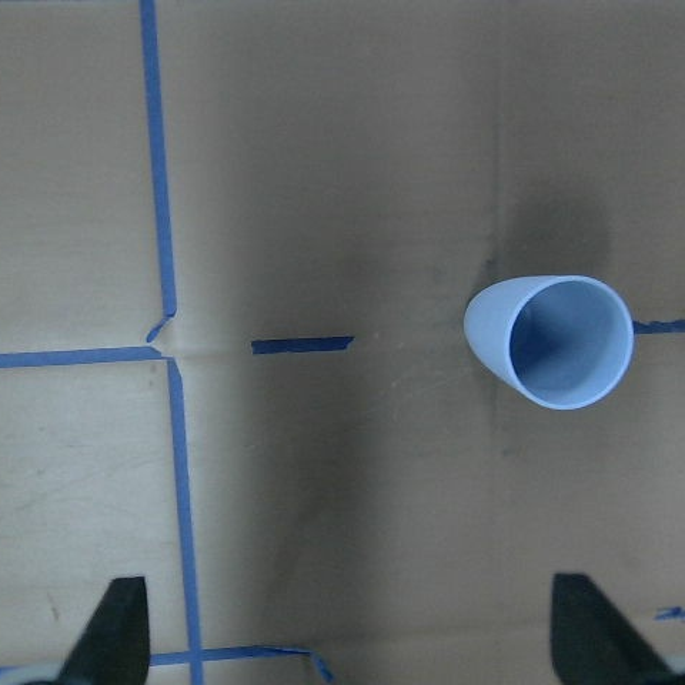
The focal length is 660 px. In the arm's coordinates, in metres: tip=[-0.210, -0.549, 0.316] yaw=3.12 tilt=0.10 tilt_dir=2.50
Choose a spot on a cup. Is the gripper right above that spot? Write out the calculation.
Cup: at (552, 336)
Going straight down, the gripper lands at: (282, 352)
Offset right in the image ≈ 0.189 m
Offset up in the image ≈ 0.012 m
Image right, in the arm's axes = (cos(yaw), sin(yaw)) = (cos(3.12), sin(3.12)) = (-1.000, 0.022)
Image up, in the arm's axes = (-sin(yaw), cos(yaw)) = (-0.022, -1.000)
Move = offset right · image right + offset up · image up = 0.189 · (-1.000, 0.022) + 0.012 · (-0.022, -1.000) = (-0.189, -0.008) m
New position = tip + move = (-0.210, -0.549) + (-0.189, -0.008) = (-0.399, -0.557) m
Distance to move = √((-0.189)² + (-0.008)²) = 0.189 m
Lined up (within 0.02 m)? 0.189 ≥ 0.02, so no
